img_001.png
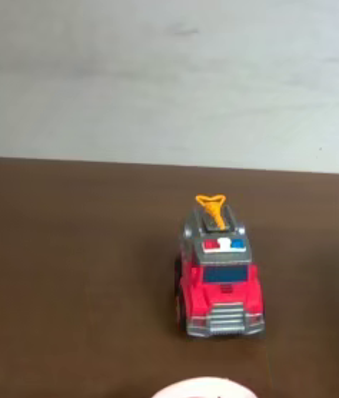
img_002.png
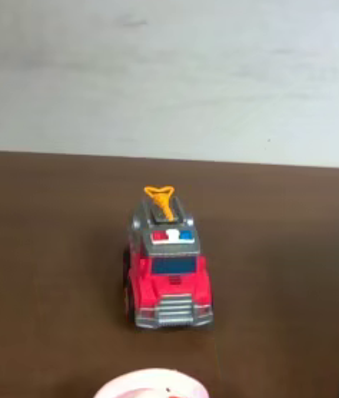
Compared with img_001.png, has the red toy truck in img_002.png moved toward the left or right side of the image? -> Left
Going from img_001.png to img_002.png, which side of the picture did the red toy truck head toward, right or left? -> Left
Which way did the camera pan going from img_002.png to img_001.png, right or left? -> Left
